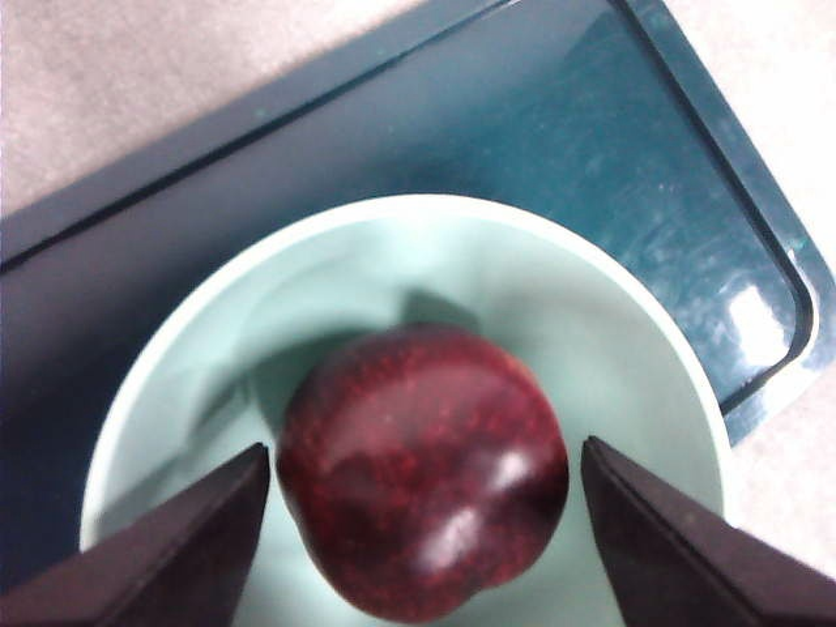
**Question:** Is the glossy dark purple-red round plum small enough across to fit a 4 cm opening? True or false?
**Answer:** False.

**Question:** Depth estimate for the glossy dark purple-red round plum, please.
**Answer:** About 10.5 cm.

